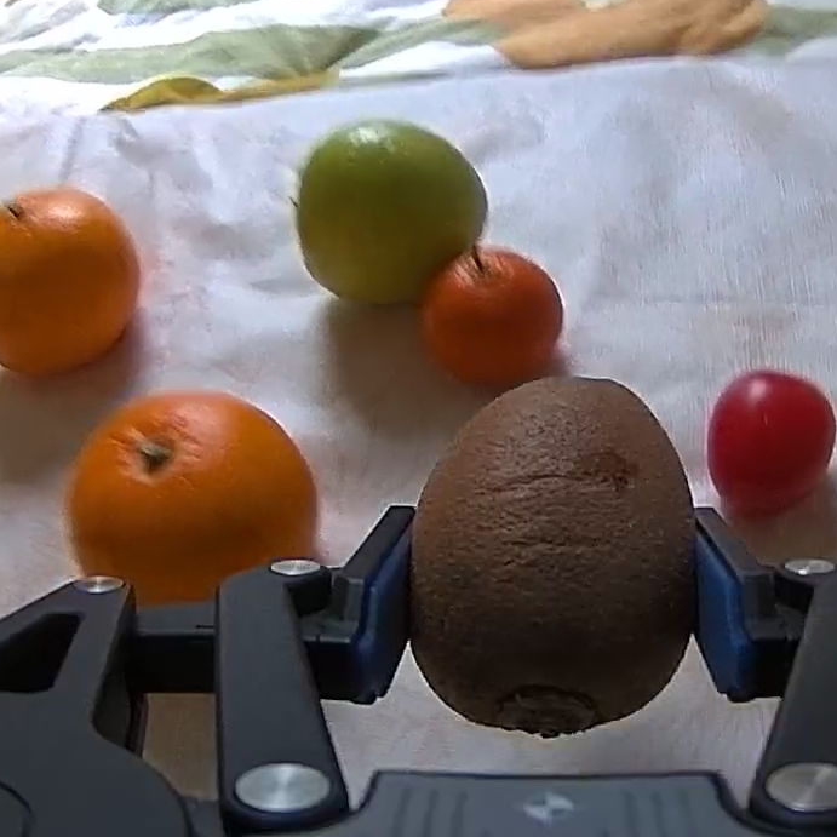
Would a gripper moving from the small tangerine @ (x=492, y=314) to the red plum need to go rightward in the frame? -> Yes
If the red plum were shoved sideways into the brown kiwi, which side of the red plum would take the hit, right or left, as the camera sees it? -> Left
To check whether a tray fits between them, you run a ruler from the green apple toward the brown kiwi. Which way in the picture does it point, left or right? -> Right
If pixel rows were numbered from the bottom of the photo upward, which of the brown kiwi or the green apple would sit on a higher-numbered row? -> The green apple
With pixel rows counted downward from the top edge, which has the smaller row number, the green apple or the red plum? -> The green apple
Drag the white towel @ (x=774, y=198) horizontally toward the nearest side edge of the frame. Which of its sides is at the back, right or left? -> Left
